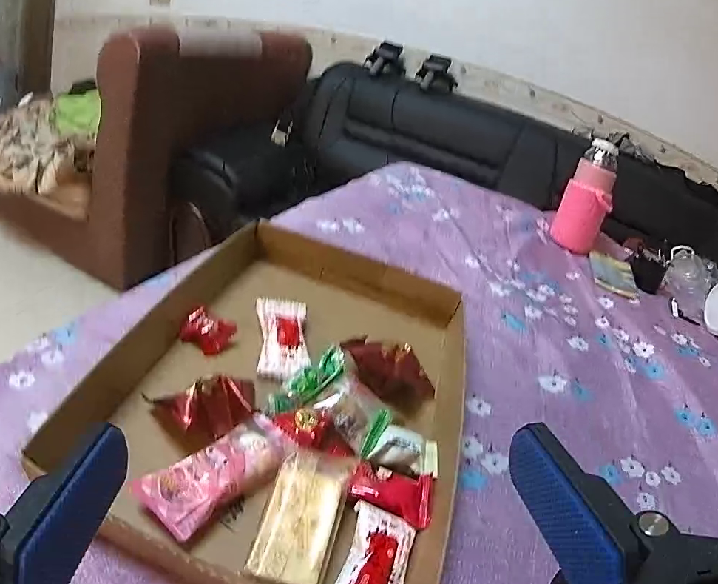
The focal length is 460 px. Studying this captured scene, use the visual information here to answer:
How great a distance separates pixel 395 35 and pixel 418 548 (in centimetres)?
194.3

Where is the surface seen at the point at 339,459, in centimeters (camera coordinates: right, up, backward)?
(-1.0, -9.4, -24.5)

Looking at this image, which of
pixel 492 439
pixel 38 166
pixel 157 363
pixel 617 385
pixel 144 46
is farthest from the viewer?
pixel 38 166

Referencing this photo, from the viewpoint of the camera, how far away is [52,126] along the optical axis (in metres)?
1.677

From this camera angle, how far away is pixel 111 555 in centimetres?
17.0

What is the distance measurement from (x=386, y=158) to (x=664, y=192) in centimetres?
107.4

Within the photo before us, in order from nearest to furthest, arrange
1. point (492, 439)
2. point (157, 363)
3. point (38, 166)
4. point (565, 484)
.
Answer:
point (565, 484), point (157, 363), point (492, 439), point (38, 166)

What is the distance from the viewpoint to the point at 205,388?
9.70 inches

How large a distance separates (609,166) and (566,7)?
128.2 cm

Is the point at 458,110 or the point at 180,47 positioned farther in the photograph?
the point at 458,110

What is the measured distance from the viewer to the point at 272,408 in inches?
10.55

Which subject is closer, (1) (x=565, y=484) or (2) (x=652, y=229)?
(1) (x=565, y=484)

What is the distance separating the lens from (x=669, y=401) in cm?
40.1

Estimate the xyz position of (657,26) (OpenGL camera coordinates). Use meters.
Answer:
(1.223, 1.044, -1.292)

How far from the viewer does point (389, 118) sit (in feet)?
5.313

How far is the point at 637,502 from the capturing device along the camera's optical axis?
28.5cm

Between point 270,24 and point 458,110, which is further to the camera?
point 270,24

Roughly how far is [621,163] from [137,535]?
5.801 ft

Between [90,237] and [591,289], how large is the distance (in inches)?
61.15

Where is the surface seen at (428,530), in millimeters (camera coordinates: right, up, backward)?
(40, -129, -222)

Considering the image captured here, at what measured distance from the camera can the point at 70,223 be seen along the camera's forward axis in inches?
56.66

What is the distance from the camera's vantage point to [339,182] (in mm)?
1688

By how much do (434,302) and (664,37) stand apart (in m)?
1.789
